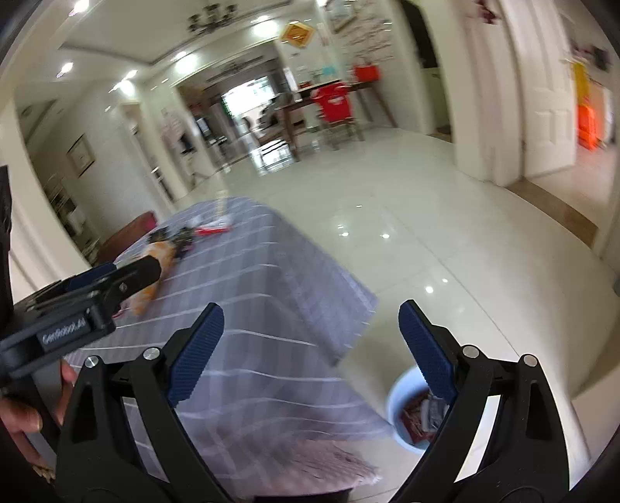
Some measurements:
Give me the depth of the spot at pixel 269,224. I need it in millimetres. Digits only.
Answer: 299
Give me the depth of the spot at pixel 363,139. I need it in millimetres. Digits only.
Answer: 2590
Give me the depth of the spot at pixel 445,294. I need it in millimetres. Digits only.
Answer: 830
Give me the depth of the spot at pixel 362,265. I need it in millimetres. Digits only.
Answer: 1126
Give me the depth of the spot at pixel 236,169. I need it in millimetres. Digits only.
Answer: 3568
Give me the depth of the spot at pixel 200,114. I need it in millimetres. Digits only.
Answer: 4068
